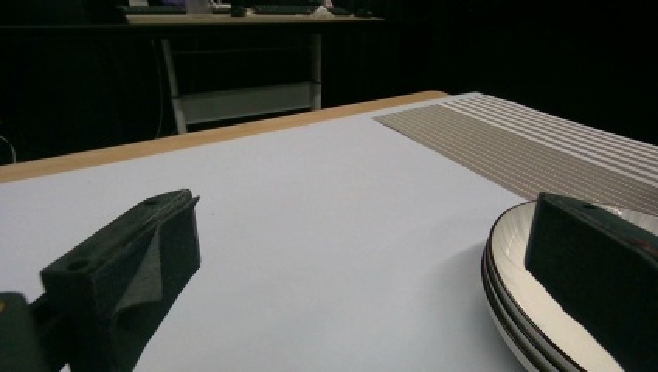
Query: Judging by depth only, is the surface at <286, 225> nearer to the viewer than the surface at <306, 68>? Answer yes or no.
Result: Yes
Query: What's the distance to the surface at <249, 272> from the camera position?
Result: 24.9cm, roughly.
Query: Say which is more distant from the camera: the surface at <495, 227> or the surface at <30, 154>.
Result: The surface at <30, 154> is the more distant one.
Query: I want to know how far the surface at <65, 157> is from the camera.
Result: About 41.7cm from the camera.
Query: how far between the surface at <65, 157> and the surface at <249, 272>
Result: 33.3cm or so.
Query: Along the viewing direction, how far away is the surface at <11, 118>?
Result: Close to 136.3cm.
